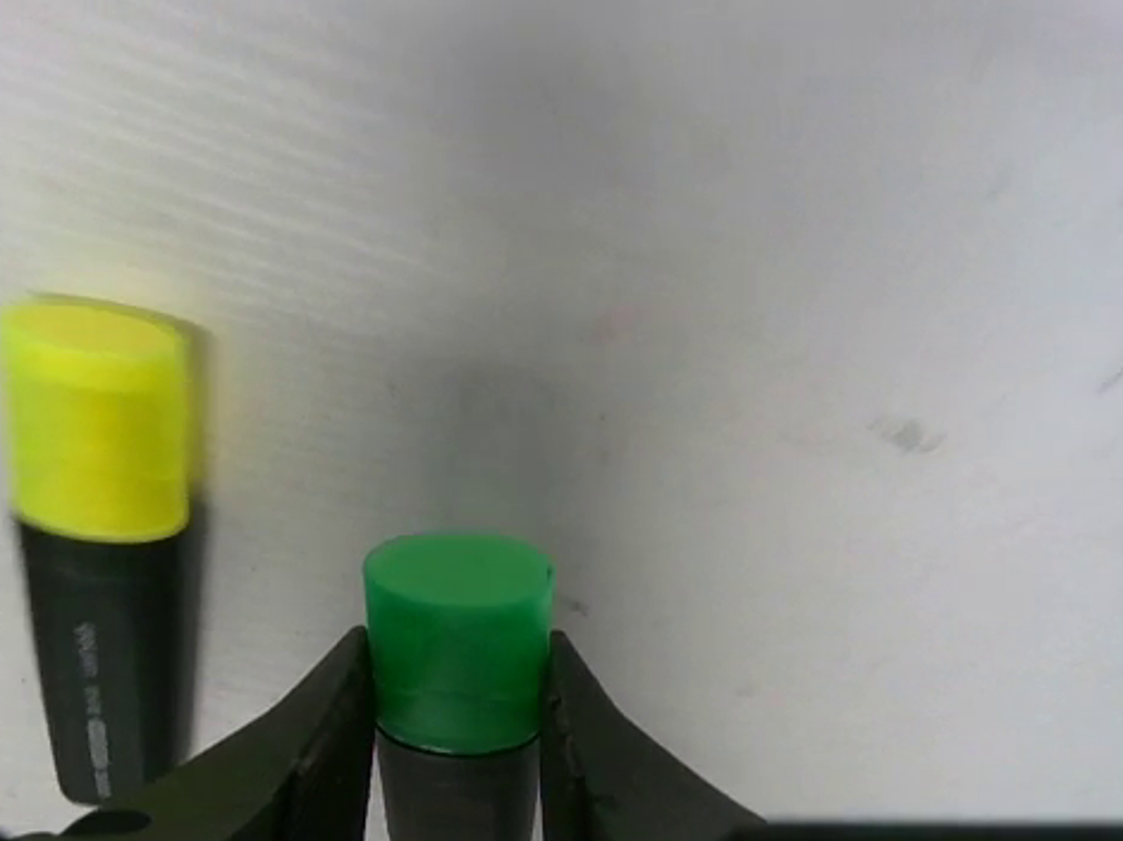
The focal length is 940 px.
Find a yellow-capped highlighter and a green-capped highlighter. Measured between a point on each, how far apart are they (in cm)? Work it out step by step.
Yellow-capped highlighter: at (99, 373), depth ~ 12.8 cm
Green-capped highlighter: at (459, 600), depth ~ 12.6 cm
Offset in the image plane ~ 5.8 cm
Depth offset = 12.8 - 12.6 = 0.2 cm
Distance = sqrt(offset in the image plane**2 + depth offset**2) = sqrt(5.8**2 + 0.2**2) = 5.8 cm
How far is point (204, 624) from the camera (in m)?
0.172
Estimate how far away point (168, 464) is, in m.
0.141
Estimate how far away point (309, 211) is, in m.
0.130
